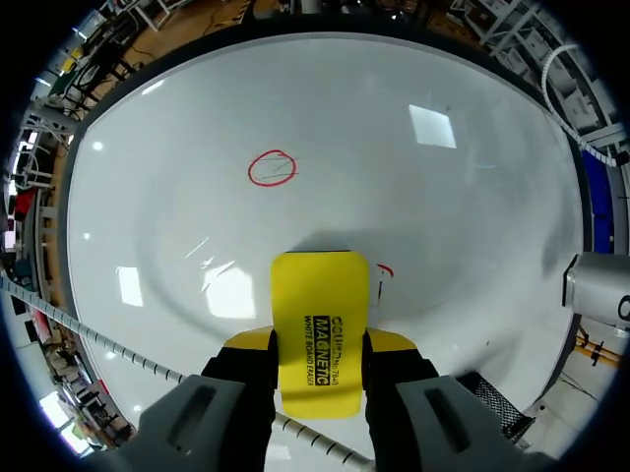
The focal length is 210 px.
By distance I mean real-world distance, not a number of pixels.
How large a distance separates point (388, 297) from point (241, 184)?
0.414 ft

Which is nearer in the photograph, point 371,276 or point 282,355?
point 282,355

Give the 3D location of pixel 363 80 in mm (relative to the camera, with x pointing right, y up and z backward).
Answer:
(35, 129, -127)

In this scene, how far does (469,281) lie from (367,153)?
0.125m

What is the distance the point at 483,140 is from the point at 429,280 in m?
0.139

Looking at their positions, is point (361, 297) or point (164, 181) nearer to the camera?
point (361, 297)

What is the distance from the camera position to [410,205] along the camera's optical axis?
130mm

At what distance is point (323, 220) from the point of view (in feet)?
0.430

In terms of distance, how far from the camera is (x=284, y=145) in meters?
0.130

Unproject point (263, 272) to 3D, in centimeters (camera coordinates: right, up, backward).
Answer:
(-3.8, -2.1, -13.2)

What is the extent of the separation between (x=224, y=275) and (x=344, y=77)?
178 millimetres

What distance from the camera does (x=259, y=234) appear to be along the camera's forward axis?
0.433 feet

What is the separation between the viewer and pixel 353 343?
9.2cm

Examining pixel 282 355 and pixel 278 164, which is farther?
pixel 278 164

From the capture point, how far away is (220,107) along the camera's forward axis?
13.0 centimetres

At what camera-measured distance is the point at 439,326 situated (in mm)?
132

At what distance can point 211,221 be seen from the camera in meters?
0.132

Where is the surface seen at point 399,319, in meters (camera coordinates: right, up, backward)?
(0.056, -0.056, -0.132)

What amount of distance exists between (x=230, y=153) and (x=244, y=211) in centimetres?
4.6

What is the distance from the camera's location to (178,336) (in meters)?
0.134

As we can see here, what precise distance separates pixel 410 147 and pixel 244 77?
0.493 ft
